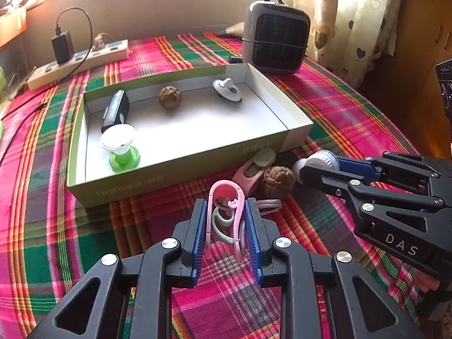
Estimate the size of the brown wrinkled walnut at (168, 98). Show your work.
Real size: about 2.8 cm
Opposite edges: (164, 108), (175, 87)
Size in the image = sqrt((175 - 164)^2 + (108 - 87)^2) = 24 px
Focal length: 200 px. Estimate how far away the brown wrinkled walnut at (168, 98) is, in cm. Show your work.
Distance = focal length * real size / size in the image = 200 * 2.8 / 24 = 23.3 cm
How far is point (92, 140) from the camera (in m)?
0.192
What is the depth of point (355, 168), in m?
0.133
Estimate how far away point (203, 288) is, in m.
0.118
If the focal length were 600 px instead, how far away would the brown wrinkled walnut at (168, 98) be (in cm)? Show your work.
Distance = focal length * real size / size in the image = 600 * 2.8 / 24 = 70.0 cm
